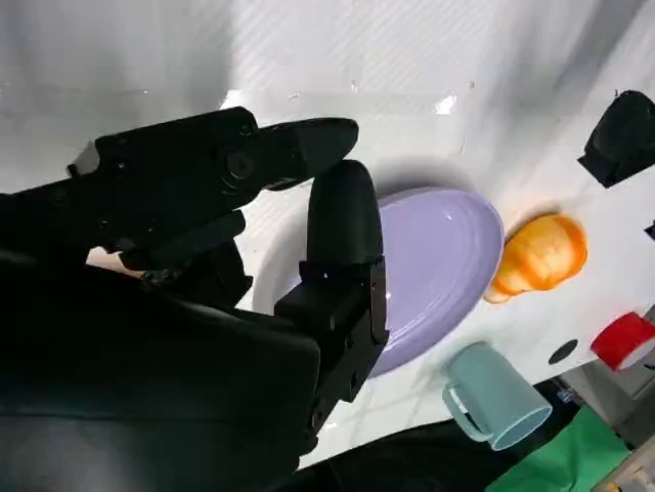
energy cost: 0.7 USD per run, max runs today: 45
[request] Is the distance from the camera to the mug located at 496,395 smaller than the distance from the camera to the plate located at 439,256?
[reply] no
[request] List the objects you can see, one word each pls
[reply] gripper, plate, bread, mug
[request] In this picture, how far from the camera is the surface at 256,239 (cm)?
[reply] approximately 25 centimeters
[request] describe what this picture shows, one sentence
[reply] A black robot gripper is over a white surface with a purple oval plate, a bread-like item, a light blue-green mug and a red and white round object, with some green material near the corner.
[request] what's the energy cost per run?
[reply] The energy cost is 0.7 USD per run.
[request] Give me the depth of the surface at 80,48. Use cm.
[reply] approximately 16 centimeters
